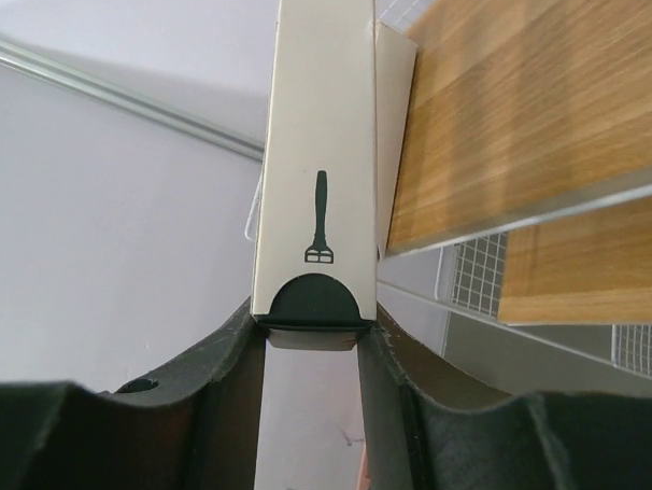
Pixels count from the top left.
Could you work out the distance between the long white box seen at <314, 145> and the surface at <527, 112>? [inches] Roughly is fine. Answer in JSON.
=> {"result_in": 4}
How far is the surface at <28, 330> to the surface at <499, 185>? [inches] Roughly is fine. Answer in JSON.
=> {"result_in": 27}
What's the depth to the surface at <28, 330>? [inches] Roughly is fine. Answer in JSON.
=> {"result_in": 24}
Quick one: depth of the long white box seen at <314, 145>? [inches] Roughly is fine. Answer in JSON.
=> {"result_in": 5}
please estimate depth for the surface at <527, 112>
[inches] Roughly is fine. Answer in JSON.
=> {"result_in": 7}
